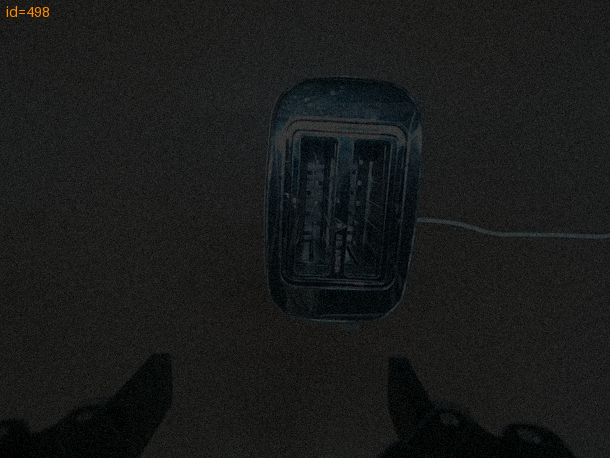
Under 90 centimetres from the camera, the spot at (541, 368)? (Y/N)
Y
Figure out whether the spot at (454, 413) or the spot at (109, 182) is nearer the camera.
the spot at (454, 413)
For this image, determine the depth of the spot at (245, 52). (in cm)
51.0 centimetres
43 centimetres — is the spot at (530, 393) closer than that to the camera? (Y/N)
N
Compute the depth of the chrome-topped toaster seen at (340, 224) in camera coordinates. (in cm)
37.0 centimetres
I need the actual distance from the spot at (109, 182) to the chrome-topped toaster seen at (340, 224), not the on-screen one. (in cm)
37.4 centimetres
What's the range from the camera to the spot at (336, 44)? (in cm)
50.9 centimetres
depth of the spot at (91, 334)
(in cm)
58.4 centimetres
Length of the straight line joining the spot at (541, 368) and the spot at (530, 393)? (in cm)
4.7 centimetres
